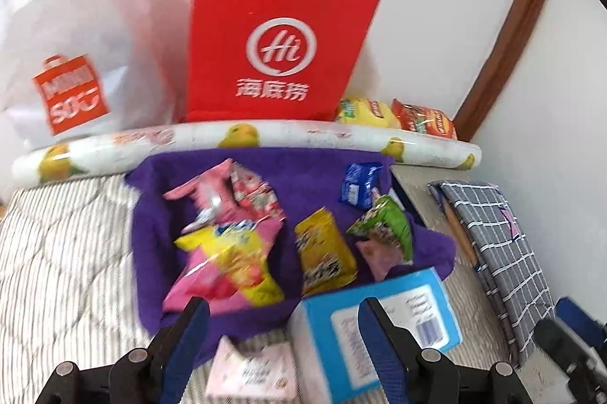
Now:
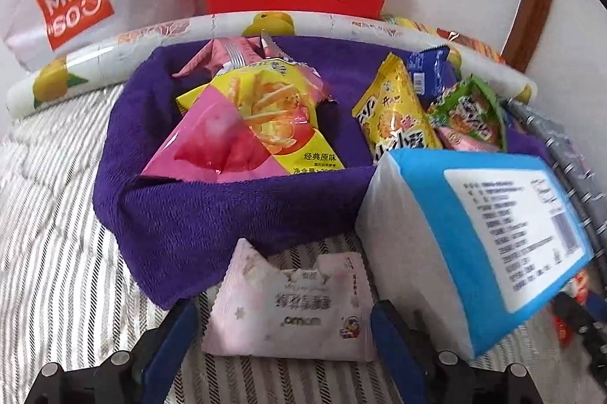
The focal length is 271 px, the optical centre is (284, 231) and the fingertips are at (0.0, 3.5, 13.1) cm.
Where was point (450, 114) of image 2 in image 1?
[369, 231]
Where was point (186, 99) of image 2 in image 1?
[183, 243]
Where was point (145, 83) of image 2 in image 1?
[149, 216]
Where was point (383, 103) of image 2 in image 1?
[313, 244]
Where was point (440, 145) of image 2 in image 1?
[353, 262]
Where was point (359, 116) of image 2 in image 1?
[297, 243]
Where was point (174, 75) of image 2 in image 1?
[166, 197]
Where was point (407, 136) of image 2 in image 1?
[326, 266]
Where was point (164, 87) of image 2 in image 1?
[163, 218]
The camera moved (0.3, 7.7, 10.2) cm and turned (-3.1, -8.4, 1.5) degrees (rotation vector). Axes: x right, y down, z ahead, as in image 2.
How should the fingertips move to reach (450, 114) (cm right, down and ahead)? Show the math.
Same point in image 1: (369, 231)
Lens distortion: too large to triangulate
Depth by eye: about 17.6 cm
Right of the camera: about 13.6 cm
Down from the camera: about -9.6 cm
Offset = (right, down, depth) - fingertips = (13.6, -9.6, 17.6) - (0.0, 3.5, 13.1) = (13.6, -13.1, 4.5) cm
Between the fingers? no
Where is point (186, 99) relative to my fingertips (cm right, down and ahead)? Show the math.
Same point in image 1: (183, 243)
Lens distortion: too large to triangulate
Depth by eye: about 13.7 cm
Right of the camera: about -5.7 cm
Down from the camera: about -7.7 cm
Offset = (right, down, depth) - fingertips = (-5.7, -7.7, 13.7) - (0.0, 3.5, 13.1) = (-5.7, -11.2, 0.6) cm
Between the fingers? no
